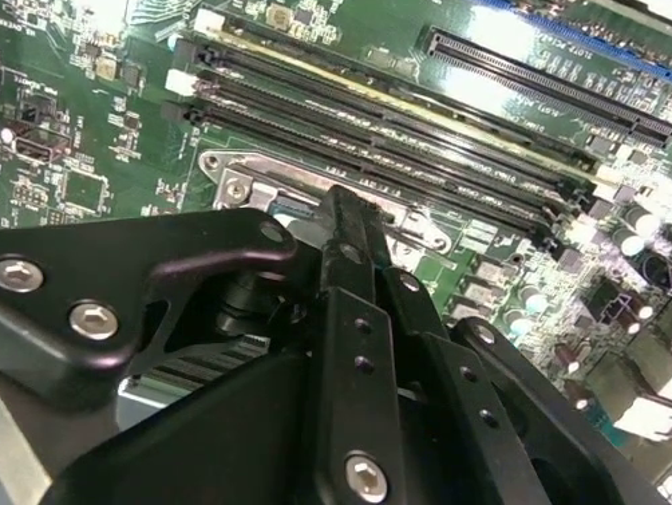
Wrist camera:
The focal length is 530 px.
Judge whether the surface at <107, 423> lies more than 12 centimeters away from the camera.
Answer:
nope
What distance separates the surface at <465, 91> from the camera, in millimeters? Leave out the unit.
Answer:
188
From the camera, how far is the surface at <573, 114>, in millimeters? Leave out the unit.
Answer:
186
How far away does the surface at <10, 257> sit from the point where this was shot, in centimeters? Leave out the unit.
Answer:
7.0
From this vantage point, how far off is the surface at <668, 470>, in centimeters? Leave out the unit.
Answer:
22.0
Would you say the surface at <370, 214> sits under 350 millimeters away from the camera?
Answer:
yep
